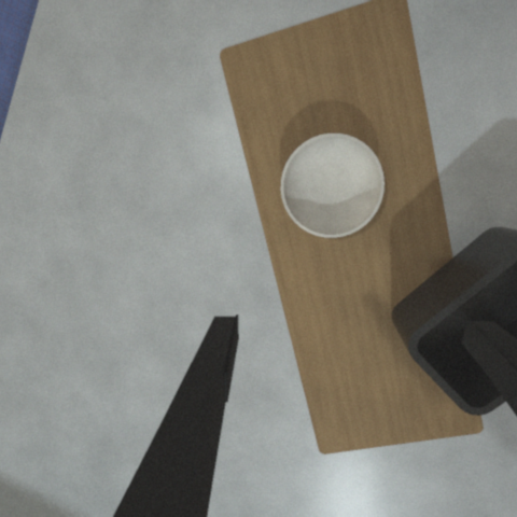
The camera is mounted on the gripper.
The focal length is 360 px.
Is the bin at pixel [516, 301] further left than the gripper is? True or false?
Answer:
false
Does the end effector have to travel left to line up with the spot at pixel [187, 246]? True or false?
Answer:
true
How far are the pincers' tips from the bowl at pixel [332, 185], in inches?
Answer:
Something like 11.5 inches.
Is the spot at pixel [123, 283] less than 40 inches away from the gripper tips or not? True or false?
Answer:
true
